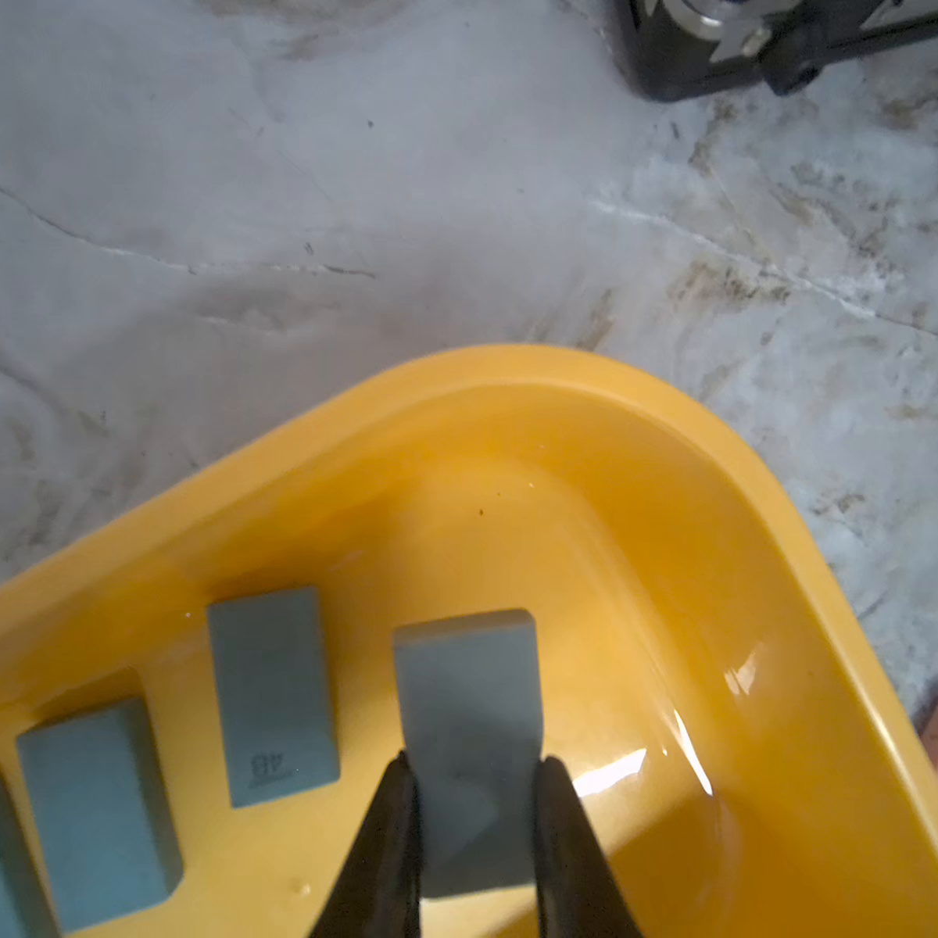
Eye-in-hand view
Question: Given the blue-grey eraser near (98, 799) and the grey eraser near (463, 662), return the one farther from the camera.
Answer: The more distant is the blue-grey eraser.

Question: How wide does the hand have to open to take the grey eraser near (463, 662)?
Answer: 22 millimetres or so.

